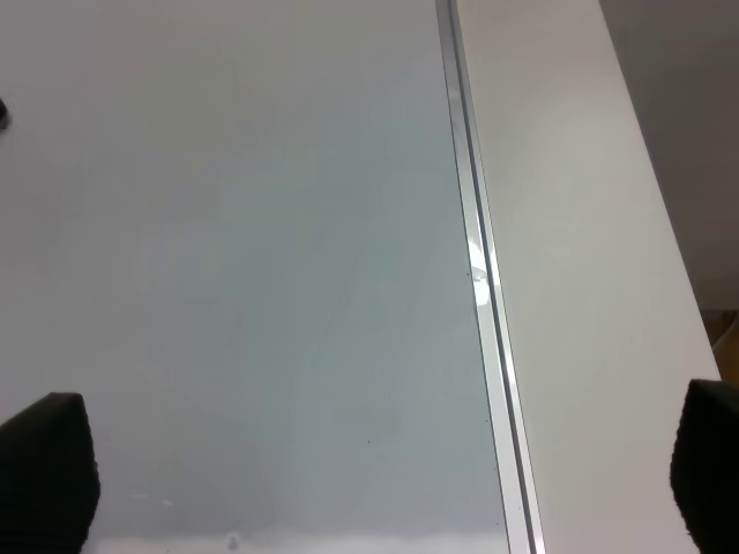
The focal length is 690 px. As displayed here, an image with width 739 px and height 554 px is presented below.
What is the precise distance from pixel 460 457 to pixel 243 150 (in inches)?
10.23

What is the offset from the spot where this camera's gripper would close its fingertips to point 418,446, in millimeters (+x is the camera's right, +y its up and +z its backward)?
(22, -53, -236)

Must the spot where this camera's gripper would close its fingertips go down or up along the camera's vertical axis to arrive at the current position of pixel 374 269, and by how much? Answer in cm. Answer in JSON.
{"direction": "up", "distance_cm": 3.8}

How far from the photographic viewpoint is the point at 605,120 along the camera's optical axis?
0.526 meters

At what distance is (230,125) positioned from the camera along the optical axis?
50.0 centimetres

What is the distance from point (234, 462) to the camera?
346 millimetres

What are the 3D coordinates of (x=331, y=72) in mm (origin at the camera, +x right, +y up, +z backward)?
(-27, 163, -543)

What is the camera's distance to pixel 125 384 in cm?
37.0

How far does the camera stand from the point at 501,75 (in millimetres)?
554

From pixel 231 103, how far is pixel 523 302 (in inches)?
10.28

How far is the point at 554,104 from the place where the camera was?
1.756ft

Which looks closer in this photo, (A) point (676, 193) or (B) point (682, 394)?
(B) point (682, 394)

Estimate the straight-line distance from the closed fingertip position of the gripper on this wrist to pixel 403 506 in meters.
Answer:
0.231

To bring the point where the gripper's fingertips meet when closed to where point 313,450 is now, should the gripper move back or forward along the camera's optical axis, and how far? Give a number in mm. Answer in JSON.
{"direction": "forward", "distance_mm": 232}

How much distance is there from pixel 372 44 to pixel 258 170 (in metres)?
0.170

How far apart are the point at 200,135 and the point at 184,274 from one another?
0.124m

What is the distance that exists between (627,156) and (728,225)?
49.5 cm

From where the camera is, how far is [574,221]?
0.460 m

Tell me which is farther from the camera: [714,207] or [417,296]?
[714,207]

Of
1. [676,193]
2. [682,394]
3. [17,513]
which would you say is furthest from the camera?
[676,193]

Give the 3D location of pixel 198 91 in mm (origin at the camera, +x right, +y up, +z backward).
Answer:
(-126, 141, -521)

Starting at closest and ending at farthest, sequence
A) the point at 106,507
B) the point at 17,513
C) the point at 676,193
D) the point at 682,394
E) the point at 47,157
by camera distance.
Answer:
the point at 17,513
the point at 106,507
the point at 682,394
the point at 47,157
the point at 676,193

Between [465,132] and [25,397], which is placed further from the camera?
[465,132]

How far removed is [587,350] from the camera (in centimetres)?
39.7

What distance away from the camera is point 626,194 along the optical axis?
478 mm

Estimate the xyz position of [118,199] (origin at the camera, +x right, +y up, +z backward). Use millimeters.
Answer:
(-160, 53, -452)

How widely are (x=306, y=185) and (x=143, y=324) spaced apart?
5.65 inches
